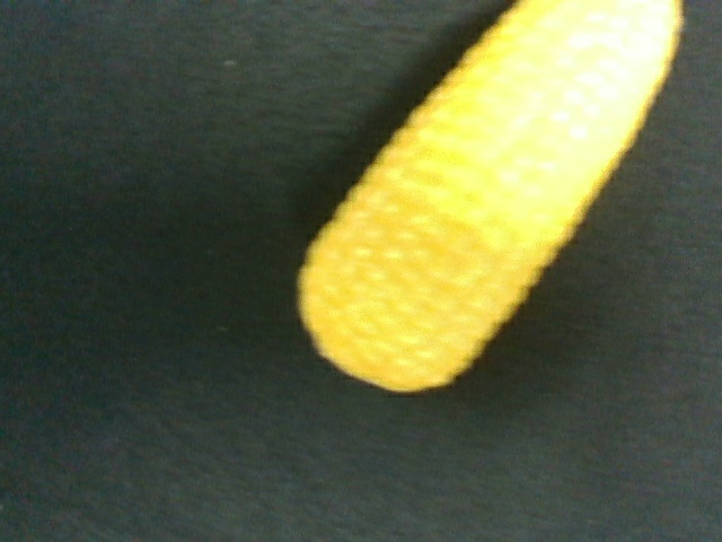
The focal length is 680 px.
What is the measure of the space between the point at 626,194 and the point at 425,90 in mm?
46

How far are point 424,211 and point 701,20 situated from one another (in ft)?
0.251

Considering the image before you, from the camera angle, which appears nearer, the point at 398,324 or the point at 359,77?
the point at 398,324

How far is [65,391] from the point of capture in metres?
0.141

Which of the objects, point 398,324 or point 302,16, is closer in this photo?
point 398,324

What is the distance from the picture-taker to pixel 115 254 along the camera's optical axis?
14.2cm

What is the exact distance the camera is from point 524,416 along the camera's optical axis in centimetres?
13.9

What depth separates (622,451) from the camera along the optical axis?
0.455 ft

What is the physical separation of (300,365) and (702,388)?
8.1cm

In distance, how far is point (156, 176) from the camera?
5.59 inches

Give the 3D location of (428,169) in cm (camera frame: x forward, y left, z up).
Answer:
(11.4, -1.1, 1.7)

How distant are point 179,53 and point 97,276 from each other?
0.049 metres

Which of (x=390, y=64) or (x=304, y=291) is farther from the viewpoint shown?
(x=390, y=64)

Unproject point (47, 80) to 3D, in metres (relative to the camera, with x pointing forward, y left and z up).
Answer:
(0.142, 0.065, 0.039)

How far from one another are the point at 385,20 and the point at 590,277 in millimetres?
67

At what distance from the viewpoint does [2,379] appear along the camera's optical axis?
0.465 ft

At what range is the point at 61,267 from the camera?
0.142m

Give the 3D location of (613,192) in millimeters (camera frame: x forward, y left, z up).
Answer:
(140, -51, 16)

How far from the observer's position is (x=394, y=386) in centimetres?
11.9

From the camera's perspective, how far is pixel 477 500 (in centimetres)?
13.9

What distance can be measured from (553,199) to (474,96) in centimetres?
2.2
